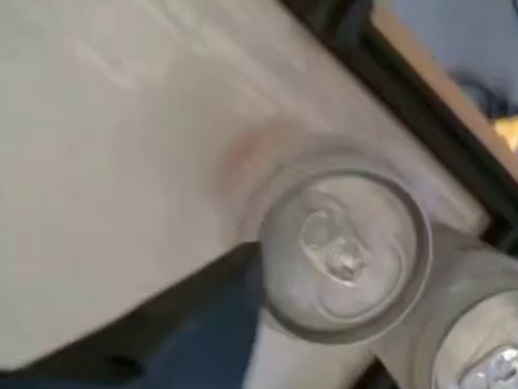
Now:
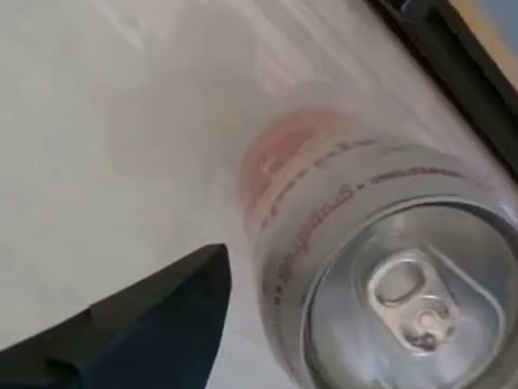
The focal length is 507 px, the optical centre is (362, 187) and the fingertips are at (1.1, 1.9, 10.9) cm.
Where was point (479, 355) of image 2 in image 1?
[389, 287]
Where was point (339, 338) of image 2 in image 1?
[283, 275]
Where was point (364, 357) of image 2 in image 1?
[301, 288]
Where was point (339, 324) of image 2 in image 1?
[282, 265]
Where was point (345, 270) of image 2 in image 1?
[281, 225]
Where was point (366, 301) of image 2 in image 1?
[298, 246]
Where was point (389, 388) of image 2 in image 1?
[323, 312]
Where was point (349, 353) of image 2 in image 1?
[290, 286]
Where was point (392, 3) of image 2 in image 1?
[331, 36]
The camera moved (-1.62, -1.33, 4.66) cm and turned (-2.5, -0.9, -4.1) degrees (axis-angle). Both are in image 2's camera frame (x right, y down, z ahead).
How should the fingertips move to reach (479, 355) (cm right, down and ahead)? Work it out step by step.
Match in image 1: (389, 287)
Lens distortion: small
Corrected for the turn = (389, 287) rotated by (2.5, 0.9, 4.1) degrees = (390, 266)
Parallax in x = 390 - 479 = -89 px
Pixels from centre = 390 - 362 = 28 px
Depth = (focal length * move right - pixels from centre * move ahead) / parallax = (507 * (-1.62) - 28 * 4.66) / (-89) = (-821.34 - 130.48) / (-89) = -951.82 / (-89) = 10.7 cm
Right of the camera = (x - centre x) * depth / focal length = (479 - 362) * 10.7 / 507 = 2.5 cm
Down from the camera = (y - centre y) * depth / focal length = (355 - 187) * 10.7 / 507 = 3.5 cm
Offset = (right, down, depth) - fingertips = (2.5, 3.5, 10.7) - (1.1, 1.9, 10.9) = (1.4, 1.6, -0.2) cm
Would closing now pinch that exact spot? maybe
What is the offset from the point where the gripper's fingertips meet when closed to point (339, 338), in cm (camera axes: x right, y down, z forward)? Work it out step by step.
Match in image 1: (283, 275)
Lens distortion: small
Corrected for the turn = (283, 275) rotated by (2.5, 0.9, 4.1) degrees = (286, 247)
Parallax in y = 247 - 338 = -91 px
Pixels from centre = 247 - 187 = 60 px
Depth = (focal length * move down - pixels from centre * move ahead) / parallax = (507 * (-1.33) - 60 * 4.66) / (-91) = (-674.31 - 279.6) / (-91) = -953.91 / (-91) = 10.5 cm
Right of the camera = (x - centre x) * depth / focal length = (339 - 362) * 10.5 / 507 = -0.5 cm
Down from the camera = (y - centre y) * depth / focal length = (338 - 187) * 10.5 / 507 = 3.1 cm
Offset = (right, down, depth) - fingertips = (-0.5, 3.1, 10.5) - (1.1, 1.9, 10.9) = (-1.6, 1.2, -0.4) cm
Would closing now pinch that exact spot? maybe
